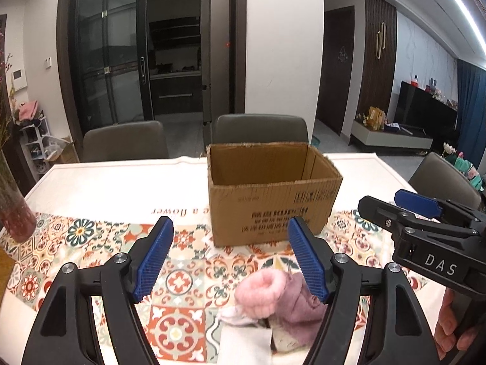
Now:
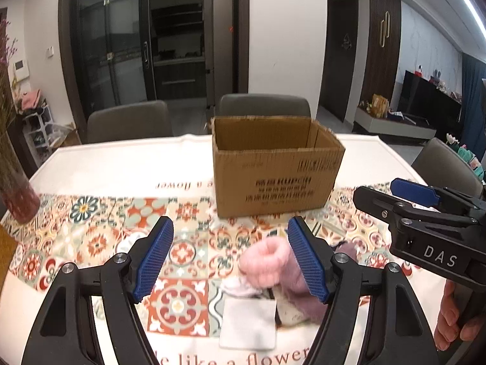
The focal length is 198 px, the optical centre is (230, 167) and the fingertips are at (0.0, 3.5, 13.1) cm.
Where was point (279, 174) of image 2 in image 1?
[275, 207]
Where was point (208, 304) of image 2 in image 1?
[206, 332]
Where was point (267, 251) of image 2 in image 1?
[263, 283]
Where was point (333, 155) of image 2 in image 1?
[331, 185]
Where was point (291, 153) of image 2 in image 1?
[288, 186]
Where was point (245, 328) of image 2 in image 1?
[241, 354]
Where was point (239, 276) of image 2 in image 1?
[236, 306]
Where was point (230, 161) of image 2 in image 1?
[225, 195]
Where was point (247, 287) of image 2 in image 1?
[243, 316]
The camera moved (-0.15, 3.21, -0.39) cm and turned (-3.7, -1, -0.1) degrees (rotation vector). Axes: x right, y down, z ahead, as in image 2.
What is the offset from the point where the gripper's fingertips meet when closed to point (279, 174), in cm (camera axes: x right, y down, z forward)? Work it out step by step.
Same point in image 1: (275, 207)
Lens distortion: small
With the camera's turn undone = (275, 207) rotated by (3.7, 1, 0.1) degrees = (278, 194)
Shift in y = 194 − 174 = 20 px
Pixels from centre = 194 − 167 = 27 px
Depth = (focal length × move down − pixels from centre × move ahead) / shift = (198 × 3.21 − 27 × (-0.39)) / 20 = (635.58 − (-10.53)) / 20 = 646.11 / 20 = 32.3 cm
Right of the camera = (x − centre x) × depth / focal length = (279 − 230) × 32.3 / 198 = 8.0 cm
Down from the camera = (y − centre y) × depth / focal length = (174 − 167) × 32.3 / 198 = 1.1 cm
Offset = (right, down, depth) − fingertips = (8.0, 1.1, 32.3) − (0.0, 3.5, 13.1) = (8.0, -2.4, 19.2) cm
Between the fingers? no
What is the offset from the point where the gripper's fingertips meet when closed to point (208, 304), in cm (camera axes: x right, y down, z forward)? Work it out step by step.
Same point in image 1: (206, 332)
Lens distortion: too large to triangulate
Estimated depth ≈ 24.2 cm
Right of the camera ≈ -3.2 cm
Down from the camera ≈ 20.2 cm
Offset = (right, down, depth) − fingertips = (-3.2, 20.2, 24.2) − (0.0, 3.5, 13.1) = (-3.2, 16.7, 11.1) cm
Between the fingers? no
